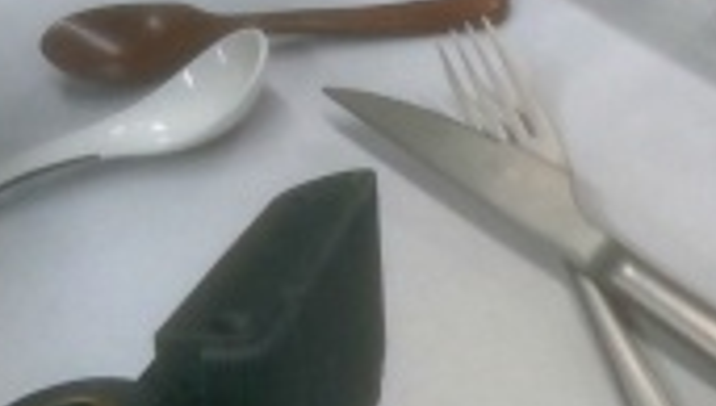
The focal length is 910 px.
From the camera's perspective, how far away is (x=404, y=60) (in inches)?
12.45

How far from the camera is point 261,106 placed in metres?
0.331

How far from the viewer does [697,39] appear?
268mm

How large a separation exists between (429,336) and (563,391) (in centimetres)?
4.1

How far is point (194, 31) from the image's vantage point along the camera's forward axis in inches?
14.02

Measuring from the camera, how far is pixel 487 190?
25.2 cm

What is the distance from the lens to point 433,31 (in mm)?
318

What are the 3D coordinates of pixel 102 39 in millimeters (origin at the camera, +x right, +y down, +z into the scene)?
(-92, -61, 364)

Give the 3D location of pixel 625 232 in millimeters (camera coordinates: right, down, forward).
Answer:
(72, 8, 237)

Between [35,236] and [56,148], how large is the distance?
0.033m

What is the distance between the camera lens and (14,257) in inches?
12.99

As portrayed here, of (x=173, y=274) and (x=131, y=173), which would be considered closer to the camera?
(x=173, y=274)

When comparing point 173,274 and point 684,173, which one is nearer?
point 684,173

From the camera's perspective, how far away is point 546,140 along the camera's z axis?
0.870ft

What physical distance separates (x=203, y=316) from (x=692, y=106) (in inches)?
8.32

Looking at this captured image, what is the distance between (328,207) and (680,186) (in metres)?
0.171

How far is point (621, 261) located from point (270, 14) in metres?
0.178

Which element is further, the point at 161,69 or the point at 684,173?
the point at 161,69

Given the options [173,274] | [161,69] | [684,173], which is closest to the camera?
[684,173]

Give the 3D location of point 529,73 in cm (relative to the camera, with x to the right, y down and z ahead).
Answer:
(5.6, -4.2, 28.8)

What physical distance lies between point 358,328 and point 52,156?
274 mm

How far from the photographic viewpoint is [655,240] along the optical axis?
231mm

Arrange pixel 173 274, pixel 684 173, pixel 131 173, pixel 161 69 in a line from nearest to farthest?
1. pixel 684 173
2. pixel 173 274
3. pixel 131 173
4. pixel 161 69
